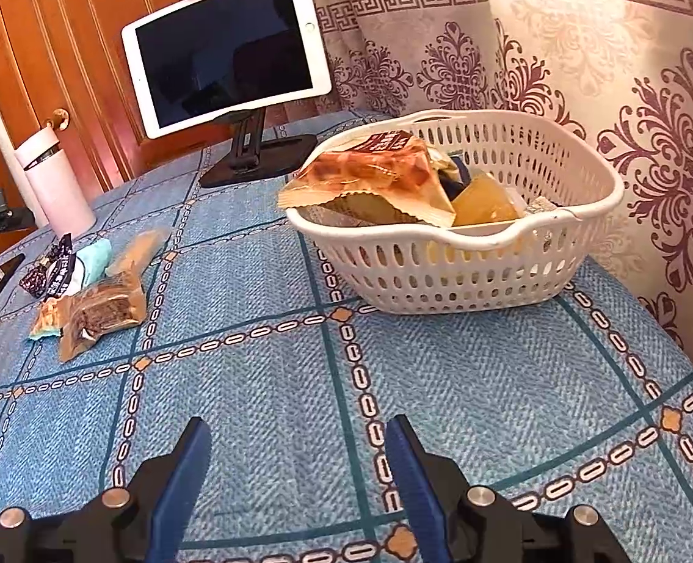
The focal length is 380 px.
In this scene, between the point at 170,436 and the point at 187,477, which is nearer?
the point at 187,477

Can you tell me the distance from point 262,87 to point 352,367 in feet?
1.129

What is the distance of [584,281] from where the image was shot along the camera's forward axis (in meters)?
0.180

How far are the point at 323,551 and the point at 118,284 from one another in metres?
0.240

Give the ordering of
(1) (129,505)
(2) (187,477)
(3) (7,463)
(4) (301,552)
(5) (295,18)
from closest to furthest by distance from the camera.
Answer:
1. (1) (129,505)
2. (2) (187,477)
3. (4) (301,552)
4. (3) (7,463)
5. (5) (295,18)

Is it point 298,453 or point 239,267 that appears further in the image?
point 239,267

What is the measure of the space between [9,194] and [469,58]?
48.62 inches

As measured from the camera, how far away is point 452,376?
163 mm

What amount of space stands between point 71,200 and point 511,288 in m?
0.513

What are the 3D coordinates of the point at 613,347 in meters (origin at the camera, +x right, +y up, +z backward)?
(0.129, -0.026, -0.145)

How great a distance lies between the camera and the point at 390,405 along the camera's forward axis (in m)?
0.157

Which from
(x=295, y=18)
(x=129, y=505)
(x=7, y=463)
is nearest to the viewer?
(x=129, y=505)

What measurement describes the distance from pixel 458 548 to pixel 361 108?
0.631 meters

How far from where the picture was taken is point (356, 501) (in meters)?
0.123

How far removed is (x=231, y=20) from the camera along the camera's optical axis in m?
0.336

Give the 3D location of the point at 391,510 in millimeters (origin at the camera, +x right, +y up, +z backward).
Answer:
(19, -82, -117)

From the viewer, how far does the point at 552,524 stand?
0.064 meters

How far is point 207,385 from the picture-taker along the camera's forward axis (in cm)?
18.0

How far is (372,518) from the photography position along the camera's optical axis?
0.116m

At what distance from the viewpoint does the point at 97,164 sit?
0.904 meters

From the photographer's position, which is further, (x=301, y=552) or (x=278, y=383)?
(x=278, y=383)

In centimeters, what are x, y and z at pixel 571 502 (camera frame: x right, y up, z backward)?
(8.7, -7.6, -10.2)
